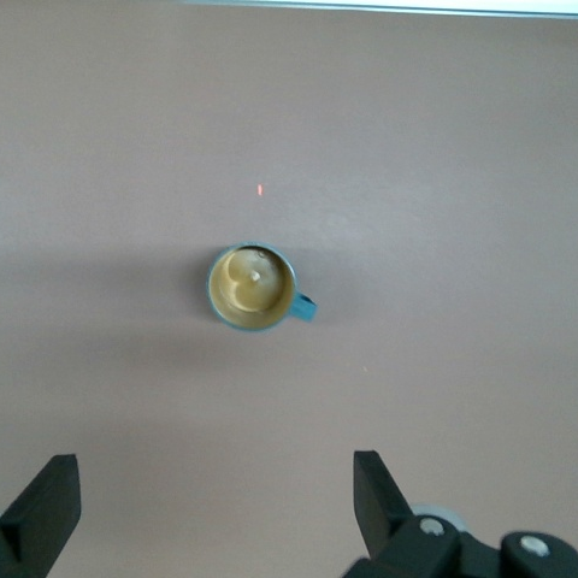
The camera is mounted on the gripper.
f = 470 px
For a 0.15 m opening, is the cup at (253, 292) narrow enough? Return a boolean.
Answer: true
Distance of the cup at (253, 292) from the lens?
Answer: 50.9 cm
